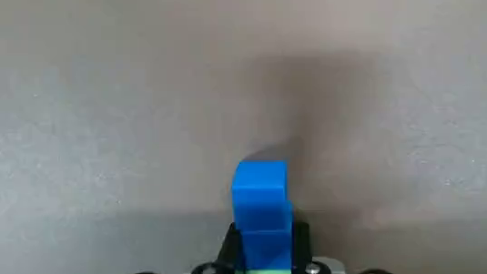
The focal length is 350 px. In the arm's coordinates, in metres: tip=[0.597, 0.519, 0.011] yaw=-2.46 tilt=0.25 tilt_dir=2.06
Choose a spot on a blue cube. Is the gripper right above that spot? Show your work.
Blue cube: pixel (262, 187)
Where the gripper would land: (272, 237)
Gap right in the picture ≈ 0.000 m
Gap up in the picture ≈ 0.041 m
Picture right, in the arm's axes = (cos(yaw), sin(yaw)) = (cos(-2.46), sin(-2.46)) = (-0.777, -0.630)
Picture up, in the arm's axes = (-sin(yaw), cos(yaw)) = (0.630, -0.777)
Move = gap right * picture right + gap up * picture up = 0.000 * (-0.777, -0.630) + 0.041 * (0.630, -0.777) = (0.026, -0.032) m
New position = tip + move = (0.597, 0.519) + (0.026, -0.032) = (0.623, 0.487) m
Distance to move = sqrt(0.026^2 + (-0.032)^2) = 0.041 m
Lined up (within 0.02 m)? 0.041 >= 0.02, so no
